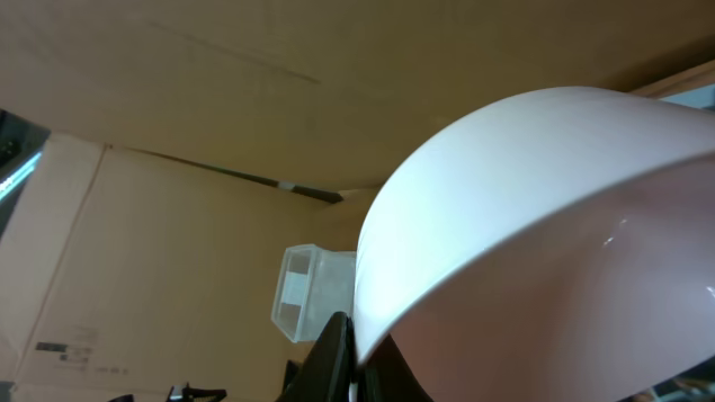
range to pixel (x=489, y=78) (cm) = 31.1
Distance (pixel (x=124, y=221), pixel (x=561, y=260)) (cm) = 114.6
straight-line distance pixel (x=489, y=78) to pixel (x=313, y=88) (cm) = 17.5
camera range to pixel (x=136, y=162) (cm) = 105.6
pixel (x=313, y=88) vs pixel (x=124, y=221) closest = pixel (x=313, y=88)
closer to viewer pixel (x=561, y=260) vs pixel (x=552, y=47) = pixel (x=561, y=260)
